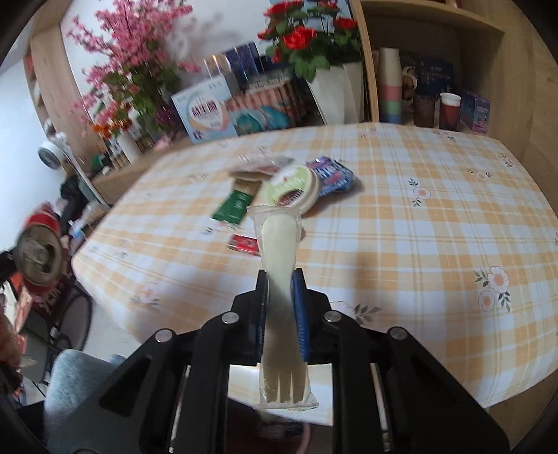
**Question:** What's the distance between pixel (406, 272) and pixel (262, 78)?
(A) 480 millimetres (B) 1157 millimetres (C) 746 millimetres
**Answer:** C

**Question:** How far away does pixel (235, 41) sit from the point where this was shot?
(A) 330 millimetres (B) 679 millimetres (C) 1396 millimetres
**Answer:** B

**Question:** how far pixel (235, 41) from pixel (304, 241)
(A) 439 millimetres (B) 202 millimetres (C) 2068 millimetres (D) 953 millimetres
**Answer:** D

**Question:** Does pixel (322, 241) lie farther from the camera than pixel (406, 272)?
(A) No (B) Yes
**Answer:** B

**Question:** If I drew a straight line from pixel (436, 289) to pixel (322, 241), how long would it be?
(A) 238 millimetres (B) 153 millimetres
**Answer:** B

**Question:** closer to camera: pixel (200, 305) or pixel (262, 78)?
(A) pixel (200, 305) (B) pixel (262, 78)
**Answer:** A

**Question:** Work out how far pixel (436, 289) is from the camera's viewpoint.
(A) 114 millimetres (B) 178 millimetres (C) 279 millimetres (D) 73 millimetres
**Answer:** B

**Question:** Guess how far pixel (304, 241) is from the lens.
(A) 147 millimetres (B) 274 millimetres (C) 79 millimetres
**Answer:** B

